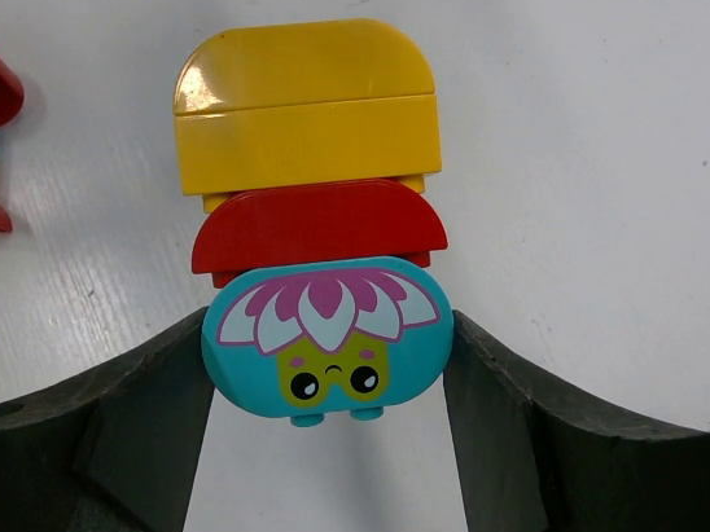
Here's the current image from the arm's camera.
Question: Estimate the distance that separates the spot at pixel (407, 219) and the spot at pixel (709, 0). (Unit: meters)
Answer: roughly 0.384 m

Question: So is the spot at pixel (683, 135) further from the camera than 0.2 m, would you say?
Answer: yes

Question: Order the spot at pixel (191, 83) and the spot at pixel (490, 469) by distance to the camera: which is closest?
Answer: the spot at pixel (490, 469)

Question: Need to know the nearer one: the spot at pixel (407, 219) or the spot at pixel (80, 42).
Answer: the spot at pixel (407, 219)

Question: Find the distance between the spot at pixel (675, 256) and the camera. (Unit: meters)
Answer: roughly 0.323 m

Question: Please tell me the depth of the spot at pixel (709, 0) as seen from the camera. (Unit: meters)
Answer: roughly 0.362 m

